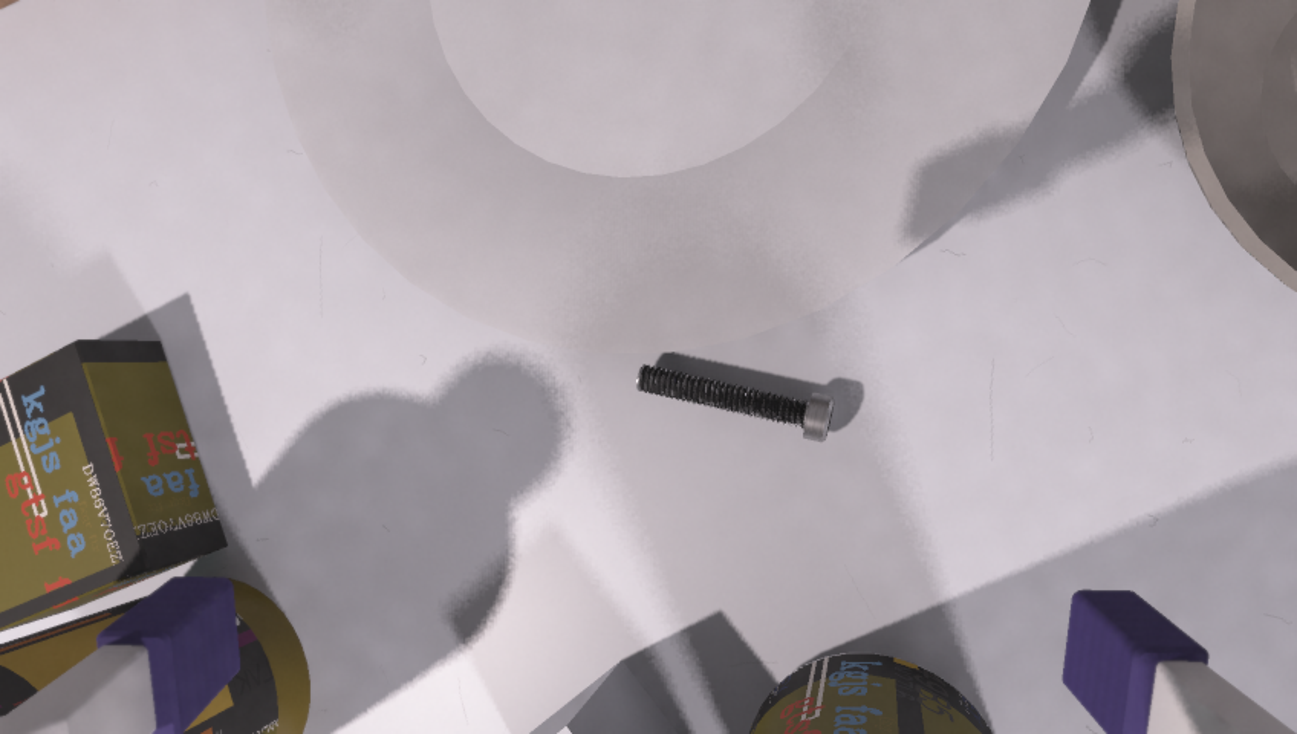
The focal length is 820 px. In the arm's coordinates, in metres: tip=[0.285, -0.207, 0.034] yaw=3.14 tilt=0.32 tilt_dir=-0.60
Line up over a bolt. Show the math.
Bolt: pixel (741, 399)
Going straight down, the gripper lands at: (769, 485)
Gap right in the picture ≈ -0.006 m
Gap up in the picture ≈ 0.024 m
Picture right, in the arm's axes = (cos(yaw), sin(yaw)) = (cos(3.14), sin(3.14)) = (-1.000, 0.002)
Picture up, in the arm's axes = (-sin(yaw), cos(yaw)) = (-0.002, -1.000)
Move = gap right × picture right + gap up × picture up = -0.006 × (-1.000, 0.002) + 0.024 × (-0.002, -1.000) = (0.006, -0.024) m
New position = tip + move = (0.285, -0.207) + (0.006, -0.024) = (0.291, -0.231) m
Length of the move = √(0.006² + (-0.024)²) = 0.025 m
Lined up already (within 0.02 m)? 0.025 ≥ 0.02, so no
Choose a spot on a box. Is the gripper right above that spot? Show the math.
Box: pixel (95, 479)
Going straight down, the gripper lands at: (769, 485)
Gap right in the picture ≈ -0.198 m
Gap up in the picture ≈ -0.003 m
Picture right, in the arm's axes = (cos(yaw), sin(yaw)) = (cos(3.14), sin(3.14)) = (-1.000, 0.002)
Picture up, in the arm's axes = (-sin(yaw), cos(yaw)) = (-0.002, -1.000)
Move = gap right × picture right + gap up × picture up = -0.198 × (-1.000, 0.002) + (-0.003) × (-0.002, -1.000) = (0.198, 0.003) m
New position = tip + move = (0.285, -0.207) + (0.198, 0.003) = (0.483, -0.204) m
Length of the move = √(0.198² + 0.003²) = 0.198 m
Lined up (within 0.02 m)? 0.198 ≥ 0.02, so no
